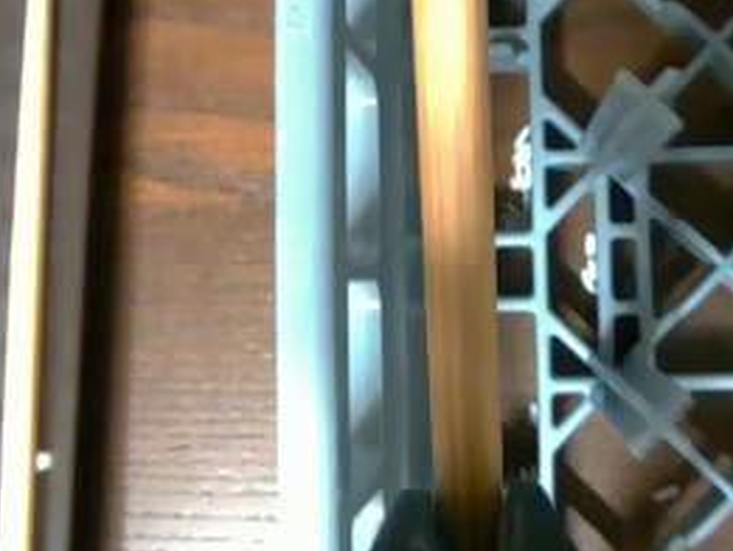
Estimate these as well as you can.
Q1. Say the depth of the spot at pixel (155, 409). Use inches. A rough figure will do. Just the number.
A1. 10

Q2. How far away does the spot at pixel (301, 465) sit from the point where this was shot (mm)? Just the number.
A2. 144

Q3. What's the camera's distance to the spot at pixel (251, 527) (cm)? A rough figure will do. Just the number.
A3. 25

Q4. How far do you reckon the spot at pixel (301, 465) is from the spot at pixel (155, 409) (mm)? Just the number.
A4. 120

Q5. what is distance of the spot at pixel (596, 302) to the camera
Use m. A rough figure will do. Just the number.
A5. 0.22

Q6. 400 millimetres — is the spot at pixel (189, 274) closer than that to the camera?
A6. Yes.

